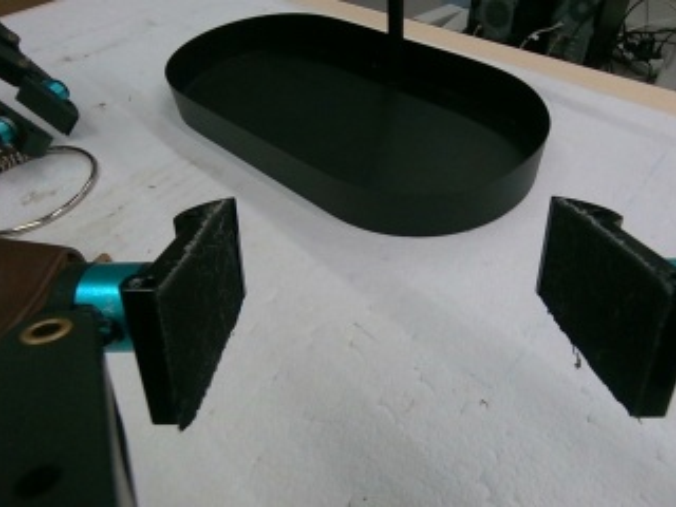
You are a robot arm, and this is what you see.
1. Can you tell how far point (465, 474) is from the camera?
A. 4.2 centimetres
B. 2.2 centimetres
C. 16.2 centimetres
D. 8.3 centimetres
C. 16.2 centimetres
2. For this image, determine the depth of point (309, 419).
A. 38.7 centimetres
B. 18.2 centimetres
B. 18.2 centimetres
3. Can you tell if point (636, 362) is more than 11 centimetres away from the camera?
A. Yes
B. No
B. No
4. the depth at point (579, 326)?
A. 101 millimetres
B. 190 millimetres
A. 101 millimetres
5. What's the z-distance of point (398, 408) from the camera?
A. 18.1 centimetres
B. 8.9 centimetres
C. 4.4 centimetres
A. 18.1 centimetres
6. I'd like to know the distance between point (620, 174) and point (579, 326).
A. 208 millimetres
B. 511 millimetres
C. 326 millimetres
A. 208 millimetres
